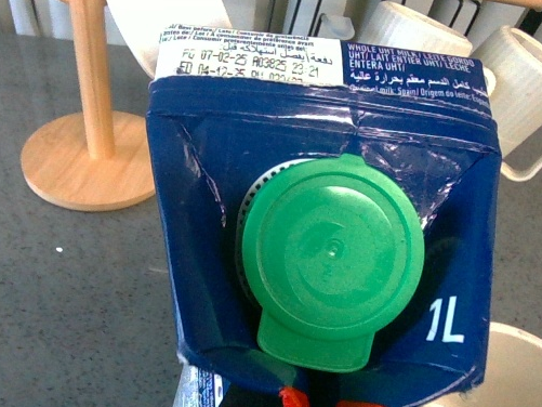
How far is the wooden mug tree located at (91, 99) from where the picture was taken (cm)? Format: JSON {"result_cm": 31.7}
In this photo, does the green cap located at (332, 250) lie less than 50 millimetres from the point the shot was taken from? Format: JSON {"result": false}
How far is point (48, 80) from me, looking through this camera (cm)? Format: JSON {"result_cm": 45.6}
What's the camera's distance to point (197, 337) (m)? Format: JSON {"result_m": 0.069}
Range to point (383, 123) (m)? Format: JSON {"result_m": 0.086}
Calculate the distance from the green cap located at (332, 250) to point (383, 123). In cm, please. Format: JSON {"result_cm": 2.9}
